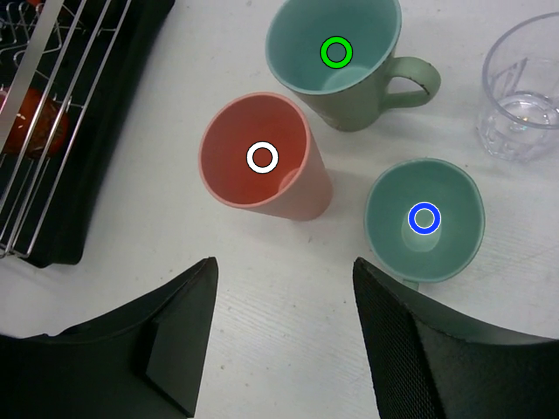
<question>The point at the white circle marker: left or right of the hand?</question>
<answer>left</answer>
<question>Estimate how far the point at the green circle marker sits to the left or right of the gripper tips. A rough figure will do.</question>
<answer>right by 2 inches</answer>
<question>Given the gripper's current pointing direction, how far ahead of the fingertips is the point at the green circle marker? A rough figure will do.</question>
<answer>10 inches</answer>
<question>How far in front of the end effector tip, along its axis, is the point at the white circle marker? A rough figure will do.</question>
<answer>6 inches</answer>
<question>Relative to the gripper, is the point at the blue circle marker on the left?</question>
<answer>nope</answer>
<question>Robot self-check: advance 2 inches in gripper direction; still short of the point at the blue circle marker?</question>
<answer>yep</answer>
